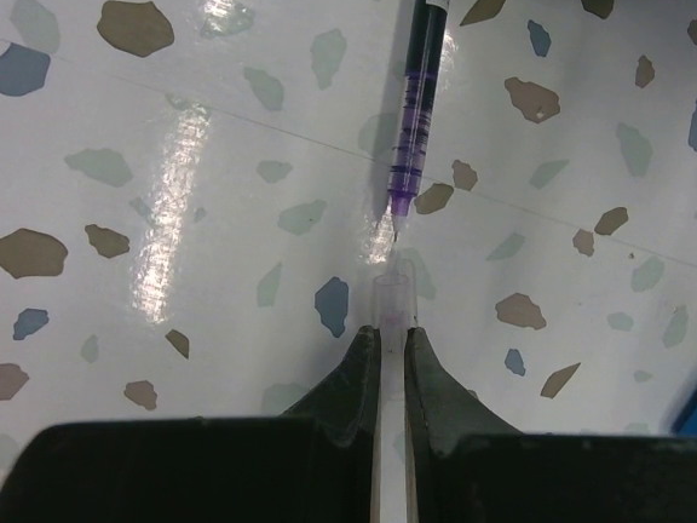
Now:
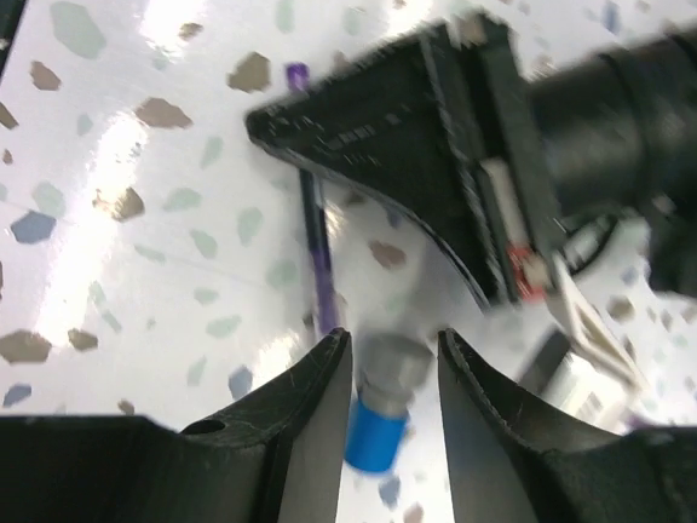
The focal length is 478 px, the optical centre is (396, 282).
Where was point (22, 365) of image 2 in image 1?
[32, 280]
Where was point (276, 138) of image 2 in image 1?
moved
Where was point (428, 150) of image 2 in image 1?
out of view
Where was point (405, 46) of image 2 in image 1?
moved
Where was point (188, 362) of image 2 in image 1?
[256, 271]
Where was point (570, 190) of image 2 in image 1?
out of view
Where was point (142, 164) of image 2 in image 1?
out of view
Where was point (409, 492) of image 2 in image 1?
hidden
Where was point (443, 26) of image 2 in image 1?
out of view
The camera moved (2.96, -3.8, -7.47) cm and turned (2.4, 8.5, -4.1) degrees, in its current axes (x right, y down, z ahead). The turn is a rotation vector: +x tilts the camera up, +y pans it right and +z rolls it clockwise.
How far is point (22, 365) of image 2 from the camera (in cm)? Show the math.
In image 1: (32, 280)
Lens distortion: small
Without the rotation = (32, 280) rotated by (-2.4, -8.5, 4.1) degrees = (-95, 269)
Disparity in x = -95 − 22 = -117 px
Pixels from centre = -95 − 396 = -491 px
Depth = (focal length × move right − pixels from centre × move ahead) ÷ disparity = (478 × 2.96 − (-491) × (-7.47)) ÷ (-117) = (1414.88 − 3667.77) ÷ (-117) = -2252.89 ÷ (-117) = 19.3 cm
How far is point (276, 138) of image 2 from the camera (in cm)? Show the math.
In image 1: it moved, so can't triangulate
Estimated depth ≈ 18.6 cm
